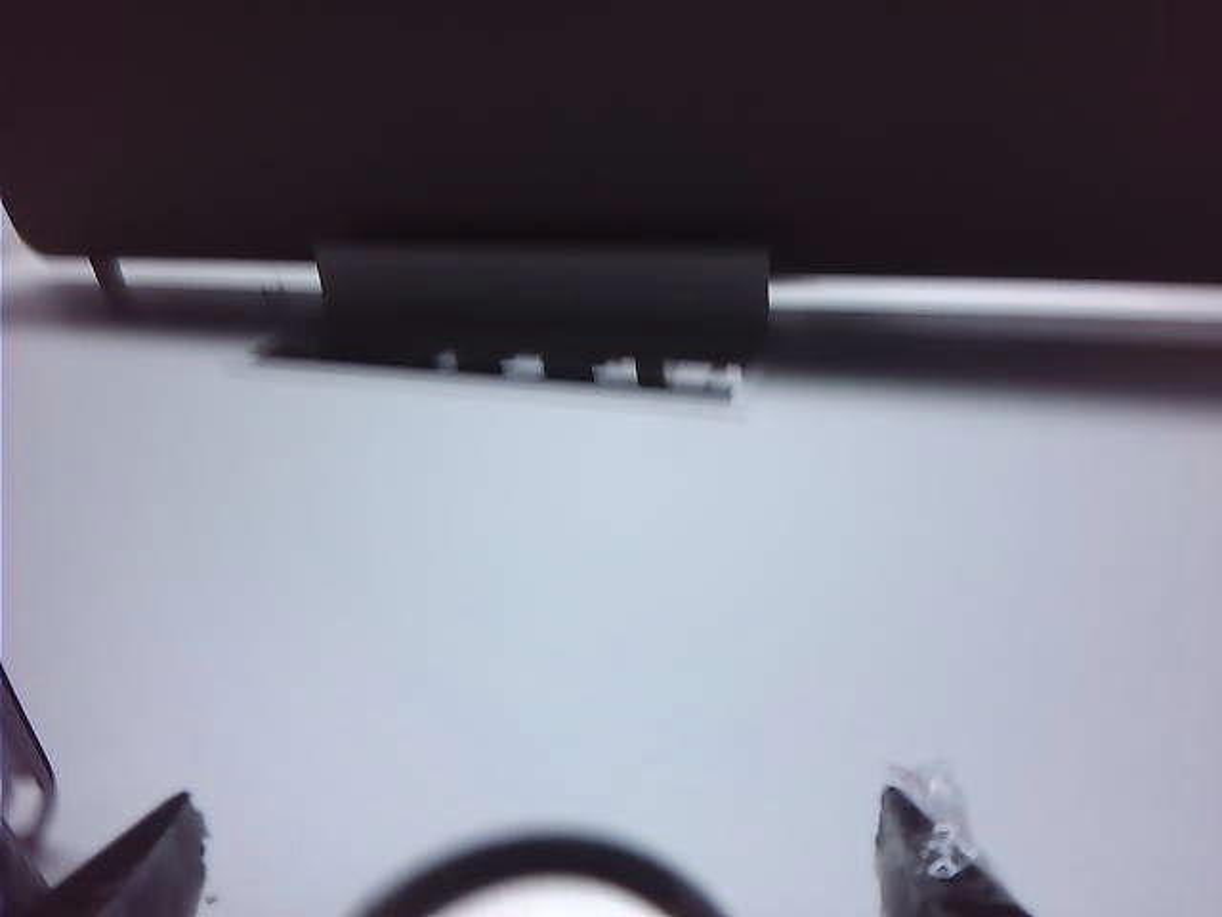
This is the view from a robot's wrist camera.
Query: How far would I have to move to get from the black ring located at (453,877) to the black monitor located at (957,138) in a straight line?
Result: Just about 438 mm.
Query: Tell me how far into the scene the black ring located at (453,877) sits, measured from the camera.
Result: 264 mm.
